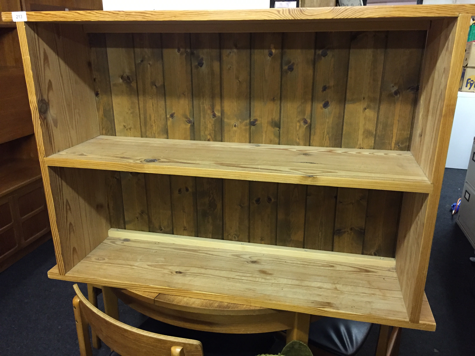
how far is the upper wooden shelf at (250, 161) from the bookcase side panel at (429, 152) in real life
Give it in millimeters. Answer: Roughly 432 millimeters in a straight line.
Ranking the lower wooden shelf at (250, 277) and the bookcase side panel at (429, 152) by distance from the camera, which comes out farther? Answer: The lower wooden shelf is the farther one.
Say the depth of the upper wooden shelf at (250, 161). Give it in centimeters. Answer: I'd say 132.2 centimeters.
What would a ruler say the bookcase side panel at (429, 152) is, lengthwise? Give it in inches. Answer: Around 27.8 inches long.
